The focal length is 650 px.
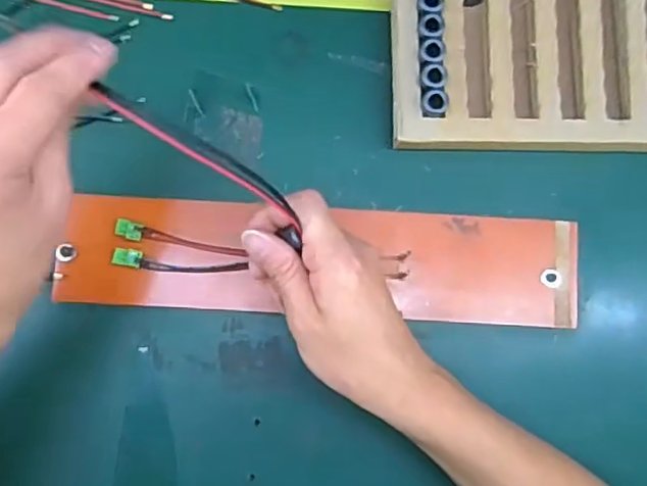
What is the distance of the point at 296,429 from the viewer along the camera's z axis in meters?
0.43

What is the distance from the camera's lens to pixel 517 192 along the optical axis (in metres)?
0.45

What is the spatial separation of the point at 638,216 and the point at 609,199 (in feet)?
0.08

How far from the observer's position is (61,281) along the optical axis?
1.390 feet

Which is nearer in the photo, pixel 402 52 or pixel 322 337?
pixel 322 337

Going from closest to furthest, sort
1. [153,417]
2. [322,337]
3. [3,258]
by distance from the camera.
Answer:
[3,258] → [322,337] → [153,417]

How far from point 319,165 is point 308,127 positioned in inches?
1.13

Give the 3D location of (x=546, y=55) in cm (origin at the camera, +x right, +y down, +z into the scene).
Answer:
(14.9, -12.5, 43.5)

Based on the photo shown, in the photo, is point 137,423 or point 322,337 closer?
point 322,337

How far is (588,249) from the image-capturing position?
442mm

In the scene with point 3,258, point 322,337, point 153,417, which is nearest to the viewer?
point 3,258

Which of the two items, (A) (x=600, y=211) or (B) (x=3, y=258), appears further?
(A) (x=600, y=211)

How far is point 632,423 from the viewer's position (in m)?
0.45

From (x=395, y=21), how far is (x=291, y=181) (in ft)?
0.43

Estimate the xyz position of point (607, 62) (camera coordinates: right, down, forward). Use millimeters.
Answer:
(194, -123, 443)

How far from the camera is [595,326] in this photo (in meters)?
0.45

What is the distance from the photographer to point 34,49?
0.30 metres

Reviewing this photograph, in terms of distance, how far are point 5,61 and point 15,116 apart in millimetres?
29

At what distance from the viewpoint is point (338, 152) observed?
1.487 feet

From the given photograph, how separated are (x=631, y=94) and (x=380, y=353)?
25.0 cm

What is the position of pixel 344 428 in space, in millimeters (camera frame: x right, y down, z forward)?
(14, 120, 420)

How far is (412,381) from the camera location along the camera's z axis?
362 mm

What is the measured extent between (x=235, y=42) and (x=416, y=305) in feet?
0.73
